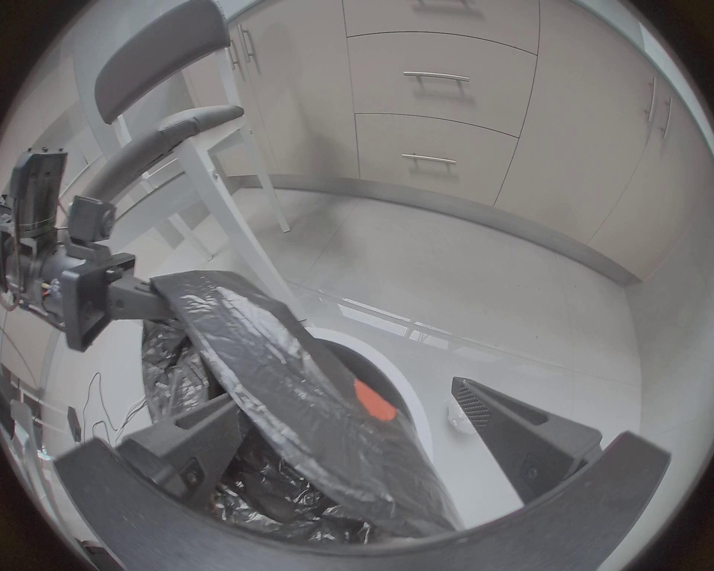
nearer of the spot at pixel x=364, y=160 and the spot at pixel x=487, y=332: the spot at pixel x=487, y=332
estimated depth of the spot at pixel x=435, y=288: 490mm
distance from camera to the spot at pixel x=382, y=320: 455mm
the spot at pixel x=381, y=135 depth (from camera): 471mm
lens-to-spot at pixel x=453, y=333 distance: 417mm
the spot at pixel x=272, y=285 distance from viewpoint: 341mm
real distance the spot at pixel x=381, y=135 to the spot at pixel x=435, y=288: 467mm
